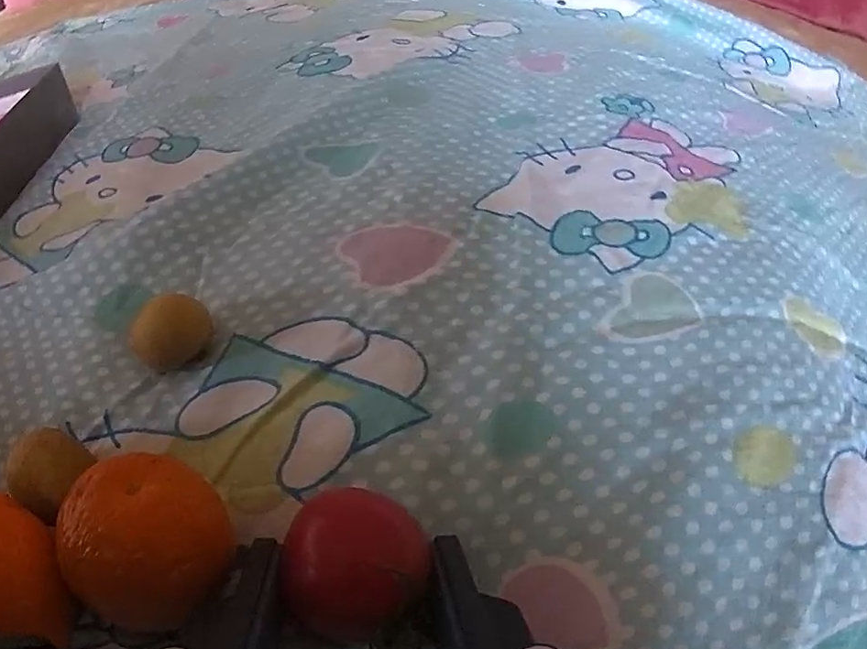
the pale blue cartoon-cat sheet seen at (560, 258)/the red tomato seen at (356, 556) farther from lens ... the pale blue cartoon-cat sheet
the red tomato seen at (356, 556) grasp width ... 3cm
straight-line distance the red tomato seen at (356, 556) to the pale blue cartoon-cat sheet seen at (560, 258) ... 11cm
